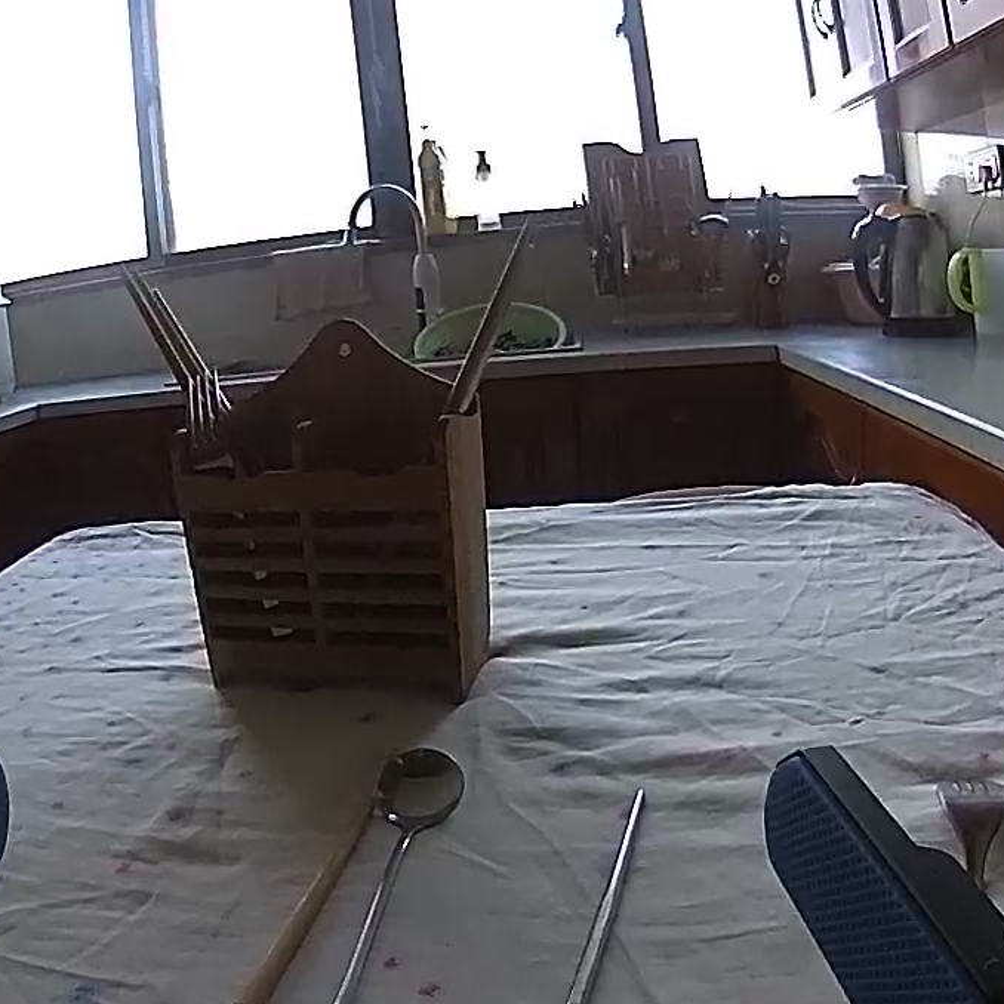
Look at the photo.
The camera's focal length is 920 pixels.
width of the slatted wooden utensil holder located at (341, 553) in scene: 15.5 cm
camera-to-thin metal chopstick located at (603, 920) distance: 26.1 cm
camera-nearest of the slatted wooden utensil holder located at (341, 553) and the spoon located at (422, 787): the spoon
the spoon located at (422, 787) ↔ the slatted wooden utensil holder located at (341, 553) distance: 13.7 cm
